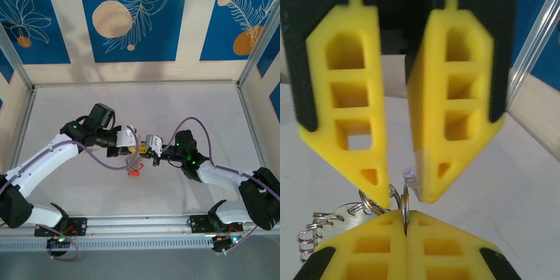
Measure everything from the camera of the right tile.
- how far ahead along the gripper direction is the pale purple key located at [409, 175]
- around 25.5 centimeters
